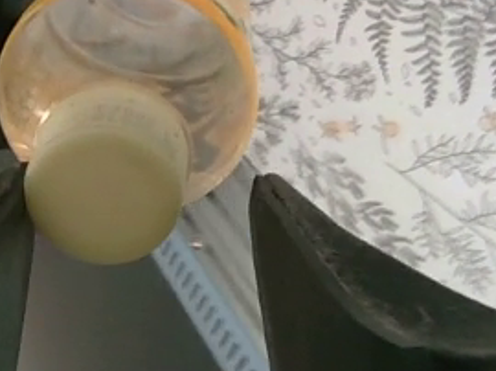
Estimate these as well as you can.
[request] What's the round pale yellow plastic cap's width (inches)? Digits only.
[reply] 1.1
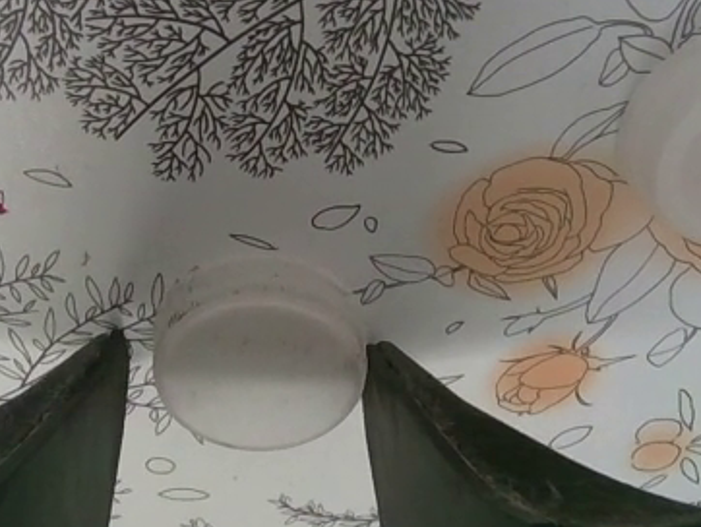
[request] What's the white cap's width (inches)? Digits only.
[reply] 1.5
